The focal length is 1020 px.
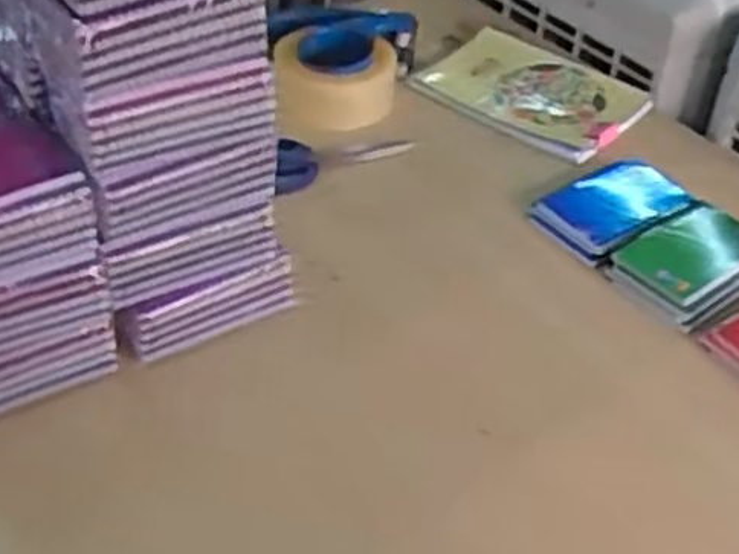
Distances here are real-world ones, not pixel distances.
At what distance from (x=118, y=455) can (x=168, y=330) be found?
11.0 cm

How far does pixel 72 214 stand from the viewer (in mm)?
705

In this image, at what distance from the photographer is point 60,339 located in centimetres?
75.3

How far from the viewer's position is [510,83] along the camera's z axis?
118.1 centimetres

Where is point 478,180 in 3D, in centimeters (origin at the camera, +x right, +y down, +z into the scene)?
(11.1, -9.7, 104.2)

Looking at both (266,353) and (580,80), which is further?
(580,80)

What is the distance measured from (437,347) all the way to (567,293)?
14.4cm

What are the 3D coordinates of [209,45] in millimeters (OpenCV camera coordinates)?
(-105, -152, 688)

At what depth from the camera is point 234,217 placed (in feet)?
2.58

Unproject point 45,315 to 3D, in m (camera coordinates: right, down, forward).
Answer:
(-0.232, 0.028, 0.736)

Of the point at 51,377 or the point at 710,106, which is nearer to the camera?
the point at 51,377

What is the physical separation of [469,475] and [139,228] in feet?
0.98

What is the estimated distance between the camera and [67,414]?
0.77m

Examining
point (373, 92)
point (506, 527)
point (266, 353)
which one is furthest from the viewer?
point (373, 92)

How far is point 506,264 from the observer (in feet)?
3.05

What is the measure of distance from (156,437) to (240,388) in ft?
0.24

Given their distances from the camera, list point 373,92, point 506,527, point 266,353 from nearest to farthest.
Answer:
point 506,527 → point 266,353 → point 373,92

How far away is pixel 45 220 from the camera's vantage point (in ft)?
2.28

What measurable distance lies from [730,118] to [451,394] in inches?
20.43

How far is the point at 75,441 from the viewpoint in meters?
0.76

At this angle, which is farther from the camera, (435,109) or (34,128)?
(435,109)

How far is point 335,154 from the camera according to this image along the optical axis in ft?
3.49

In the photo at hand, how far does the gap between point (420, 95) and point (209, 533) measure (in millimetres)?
602
